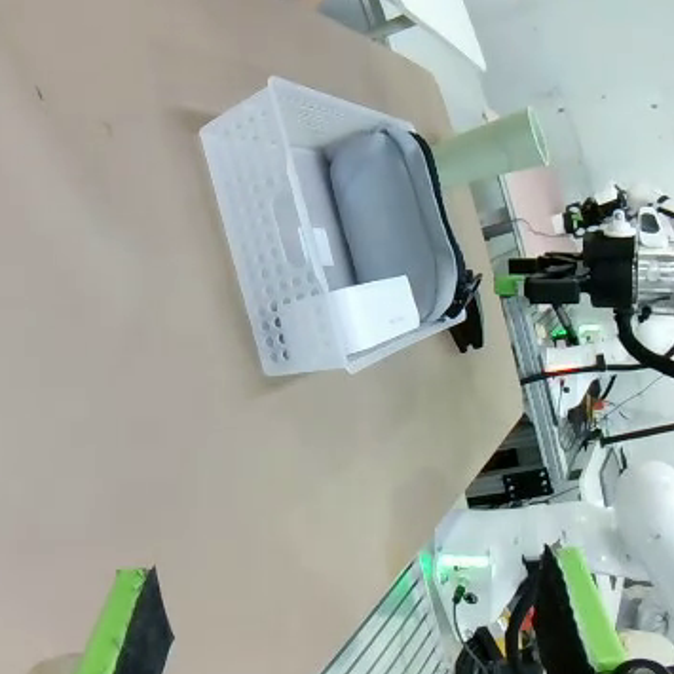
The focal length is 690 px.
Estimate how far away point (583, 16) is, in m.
2.512
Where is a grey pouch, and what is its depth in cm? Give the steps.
Location: (384, 175)
Endpoints: (364, 134), (432, 319)
Size in the image = √((432 − 364)² + (319 − 134)²) = 197 px
Physical size ≈ 18.6 cm
Depth = focal length × physical size ÷ size in the image = 690 × 18.6 ÷ 197 = 65.1 cm
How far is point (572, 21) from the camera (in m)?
2.542
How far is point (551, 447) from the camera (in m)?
1.949
